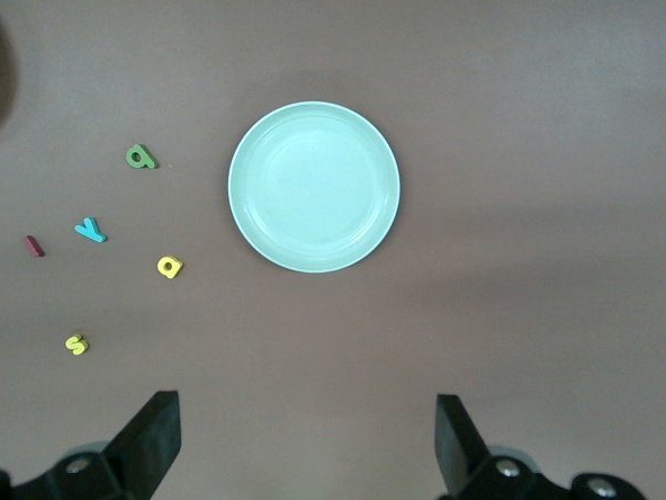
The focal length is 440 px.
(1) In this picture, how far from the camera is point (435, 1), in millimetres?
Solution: ~476 mm
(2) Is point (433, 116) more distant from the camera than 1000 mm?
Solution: no
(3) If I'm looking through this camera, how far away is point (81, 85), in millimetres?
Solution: ~497 mm
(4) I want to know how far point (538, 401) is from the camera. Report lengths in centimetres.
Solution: ~60.1 cm
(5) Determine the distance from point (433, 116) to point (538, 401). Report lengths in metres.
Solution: ~0.415 m
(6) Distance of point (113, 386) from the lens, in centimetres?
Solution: ~59.4 cm
